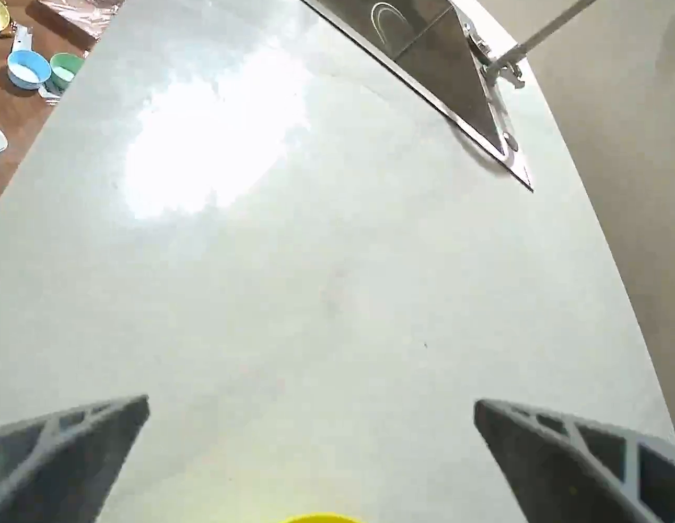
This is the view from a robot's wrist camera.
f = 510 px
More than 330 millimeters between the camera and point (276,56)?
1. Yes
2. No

1

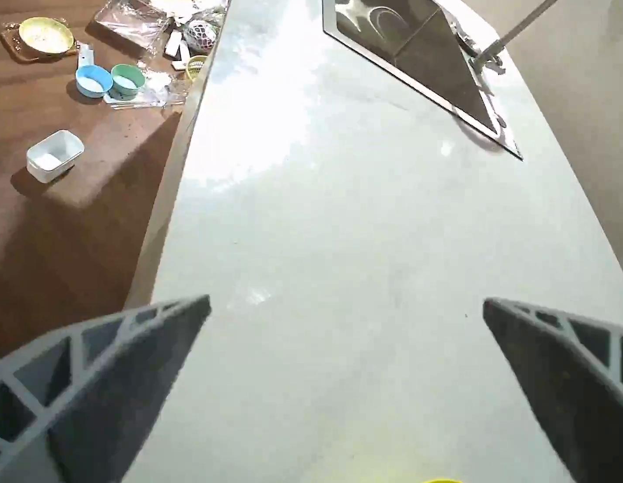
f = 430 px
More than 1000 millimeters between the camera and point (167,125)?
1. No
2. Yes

2

